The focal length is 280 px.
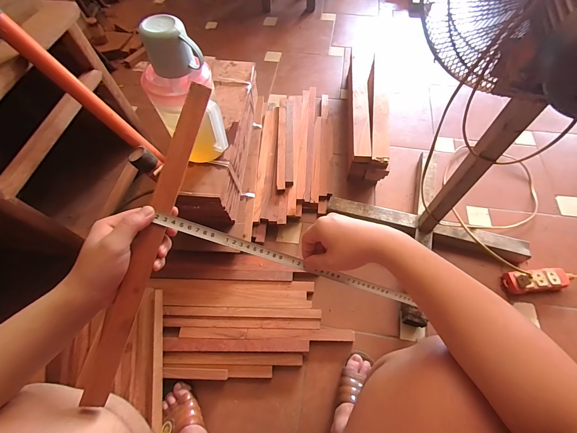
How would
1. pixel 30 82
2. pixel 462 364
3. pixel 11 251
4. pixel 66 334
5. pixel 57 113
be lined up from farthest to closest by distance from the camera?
pixel 11 251
pixel 57 113
pixel 30 82
pixel 66 334
pixel 462 364

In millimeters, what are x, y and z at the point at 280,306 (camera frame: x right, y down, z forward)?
(-21, 243, 779)

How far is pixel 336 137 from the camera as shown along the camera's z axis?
107.6cm

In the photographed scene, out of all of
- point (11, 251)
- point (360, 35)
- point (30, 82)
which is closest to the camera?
point (30, 82)

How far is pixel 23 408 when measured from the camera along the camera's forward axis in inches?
12.16

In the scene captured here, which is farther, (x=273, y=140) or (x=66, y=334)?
(x=273, y=140)

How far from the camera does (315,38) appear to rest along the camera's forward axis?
4.668ft

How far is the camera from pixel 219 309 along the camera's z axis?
781 millimetres

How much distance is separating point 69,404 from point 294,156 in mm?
803

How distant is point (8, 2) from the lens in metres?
0.553

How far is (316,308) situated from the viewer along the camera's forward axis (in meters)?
0.782

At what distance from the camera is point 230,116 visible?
80.5 cm

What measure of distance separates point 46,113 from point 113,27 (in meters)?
1.204

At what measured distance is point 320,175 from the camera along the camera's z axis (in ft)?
3.210

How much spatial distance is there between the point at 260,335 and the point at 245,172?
18.90 inches

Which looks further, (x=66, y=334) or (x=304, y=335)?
(x=304, y=335)

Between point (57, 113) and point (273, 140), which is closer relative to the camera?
point (57, 113)

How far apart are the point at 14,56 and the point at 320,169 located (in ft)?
2.587

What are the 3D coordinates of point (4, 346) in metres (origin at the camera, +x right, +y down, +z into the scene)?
(-0.267, 0.123, 0.281)

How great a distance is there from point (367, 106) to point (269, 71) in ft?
1.915

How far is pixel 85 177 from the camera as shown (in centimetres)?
79.9

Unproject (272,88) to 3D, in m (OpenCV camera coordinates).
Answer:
(-0.071, -0.566, 1.241)

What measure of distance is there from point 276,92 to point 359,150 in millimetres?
563
